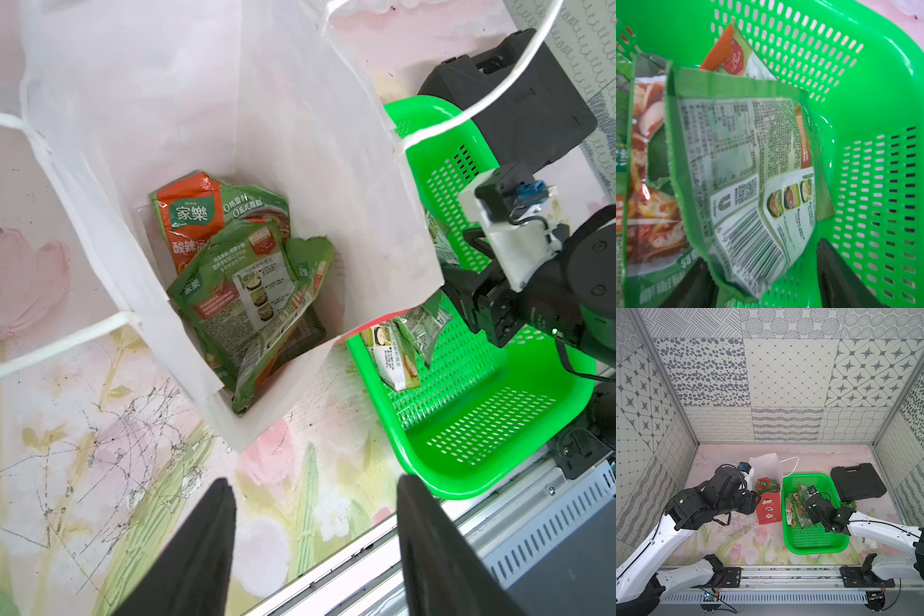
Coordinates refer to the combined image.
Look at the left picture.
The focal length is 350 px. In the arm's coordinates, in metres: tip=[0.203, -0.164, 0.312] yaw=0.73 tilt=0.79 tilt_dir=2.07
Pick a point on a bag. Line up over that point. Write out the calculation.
Bag: pixel (298, 134)
Where the gripper would land: (253, 434)
Gap right in the picture: about 0.009 m
Gap up in the picture: about 0.201 m
Picture right, in the arm's axes = (cos(yaw), sin(yaw)) = (cos(0.73), sin(0.73)) = (0.745, 0.667)
Picture up, in the arm's axes = (-sin(yaw), cos(yaw)) = (-0.667, 0.745)
Move = gap right * picture right + gap up * picture up = 0.009 * (0.745, 0.667) + 0.201 * (-0.667, 0.745) = (-0.127, 0.156) m
Target = tip + move = (0.203, -0.164) + (-0.127, 0.156) = (0.076, -0.008) m
Length of the move = sqrt((-0.127)^2 + 0.156^2) = 0.201 m
Lined up before the move (within 0.02 m)? 0.201 >= 0.02, so no
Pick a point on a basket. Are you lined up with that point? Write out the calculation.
Basket: pixel (523, 426)
Where the gripper would land: (253, 434)
Gap right in the picture: about 0.274 m
Gap up in the picture: about 0.008 m
Picture right, in the arm's axes = (cos(yaw), sin(yaw)) = (cos(0.73), sin(0.73)) = (0.745, 0.667)
Picture up, in the arm's axes = (-sin(yaw), cos(yaw)) = (-0.667, 0.745)
Move = gap right * picture right + gap up * picture up = 0.274 * (0.745, 0.667) + 0.008 * (-0.667, 0.745) = (0.199, 0.189) m
Target = tip + move = (0.203, -0.164) + (0.199, 0.189) = (0.402, 0.025) m
Length of the move = sqrt(0.199^2 + 0.189^2) = 0.274 m
Lined up (within 0.02 m)? 0.274 >= 0.02, so no
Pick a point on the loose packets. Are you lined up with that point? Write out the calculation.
Loose packets: pixel (395, 346)
Where the gripper would land: (253, 434)
Gap right in the picture: about 0.119 m
Gap up in the picture: about 0.076 m
Picture right, in the arm's axes = (cos(yaw), sin(yaw)) = (cos(0.73), sin(0.73)) = (0.745, 0.667)
Picture up, in the arm's axes = (-sin(yaw), cos(yaw)) = (-0.667, 0.745)
Move = gap right * picture right + gap up * picture up = 0.119 * (0.745, 0.667) + 0.076 * (-0.667, 0.745) = (0.038, 0.136) m
Target = tip + move = (0.203, -0.164) + (0.038, 0.136) = (0.241, -0.028) m
Length of the move = sqrt(0.038^2 + 0.136^2) = 0.141 m
Lined up (within 0.02 m)? 0.141 >= 0.02, so no
